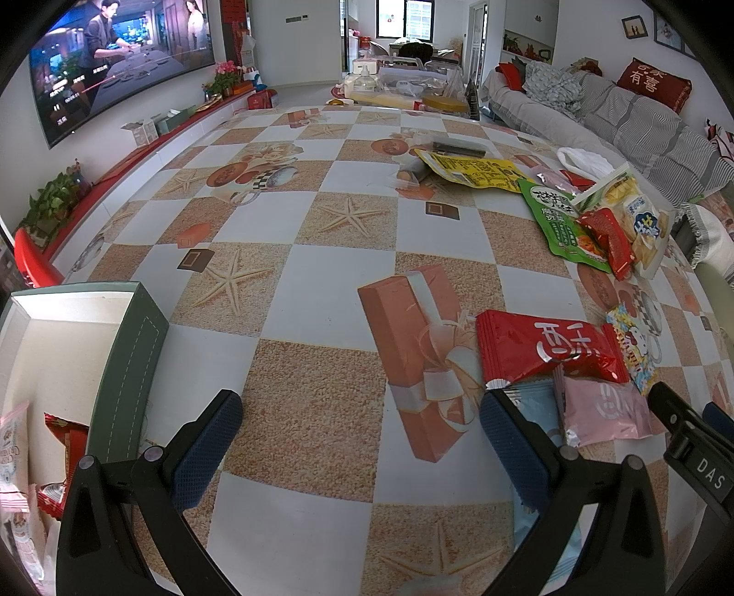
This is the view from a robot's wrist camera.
Q1. Checking: how far is the point at column 305, row 322 from my camera right now in cm? Format: JSON
A1. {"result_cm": 13.5}

Q2. Please compute the straight-line distance between the point at column 287, row 74 and the point at column 302, row 295. (Unit: cm) Format: JSON
A2. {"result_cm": 363.7}

Q3. Let me know the depth of the point at column 225, row 182. (Unit: cm) Format: JSON
A3. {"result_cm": 22.2}

Q4. Which object, the point at column 303, row 302 or the point at column 551, row 177, has more distance to the camera? Format: JSON
A4. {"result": "point at column 551, row 177"}

